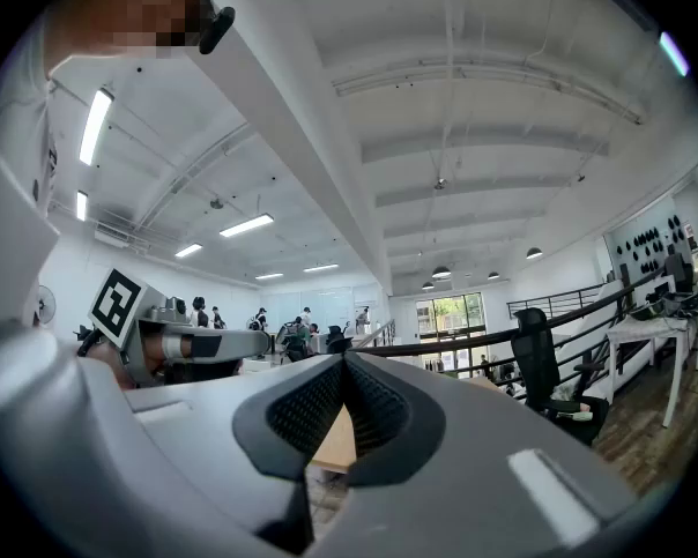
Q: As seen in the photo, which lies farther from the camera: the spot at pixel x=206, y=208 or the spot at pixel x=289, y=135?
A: the spot at pixel x=206, y=208
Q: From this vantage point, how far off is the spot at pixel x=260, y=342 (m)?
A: 0.16 meters
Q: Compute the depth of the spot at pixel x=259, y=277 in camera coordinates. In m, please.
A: 6.19 meters
